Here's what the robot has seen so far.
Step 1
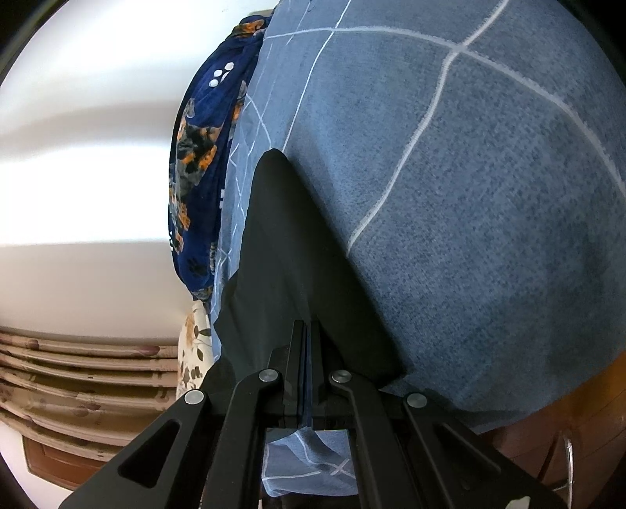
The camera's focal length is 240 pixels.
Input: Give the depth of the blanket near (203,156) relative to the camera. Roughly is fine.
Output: The camera is 44 centimetres from the blanket near (203,156).
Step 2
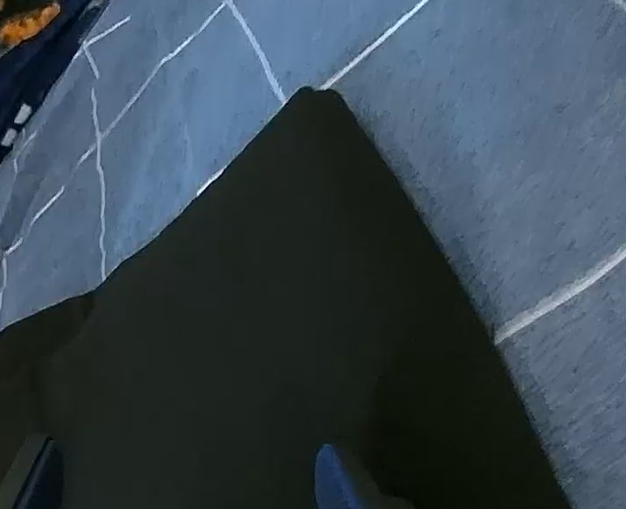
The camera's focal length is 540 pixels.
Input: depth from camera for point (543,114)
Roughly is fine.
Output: 15 centimetres or so.
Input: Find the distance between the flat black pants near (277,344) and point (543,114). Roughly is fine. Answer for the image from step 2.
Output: Approximately 11 centimetres.
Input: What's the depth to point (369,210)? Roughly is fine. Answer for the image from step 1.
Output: Point (369,210) sits about 9 centimetres away.
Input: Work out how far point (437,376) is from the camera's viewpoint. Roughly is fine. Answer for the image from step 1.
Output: Close to 6 centimetres.
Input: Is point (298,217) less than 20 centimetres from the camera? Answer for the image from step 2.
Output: yes
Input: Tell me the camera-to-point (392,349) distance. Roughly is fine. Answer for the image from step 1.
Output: I'd estimate 8 centimetres.
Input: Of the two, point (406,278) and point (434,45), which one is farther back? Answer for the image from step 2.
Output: Probably point (434,45).
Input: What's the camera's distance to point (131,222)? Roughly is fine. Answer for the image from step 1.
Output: The depth is 64 centimetres.
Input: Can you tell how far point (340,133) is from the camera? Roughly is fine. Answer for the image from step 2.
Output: The depth is 17 centimetres.
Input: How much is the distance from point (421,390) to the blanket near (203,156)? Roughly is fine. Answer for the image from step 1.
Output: I get 53 centimetres.
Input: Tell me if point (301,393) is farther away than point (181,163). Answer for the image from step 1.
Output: no
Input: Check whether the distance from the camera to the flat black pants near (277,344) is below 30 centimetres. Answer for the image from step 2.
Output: yes
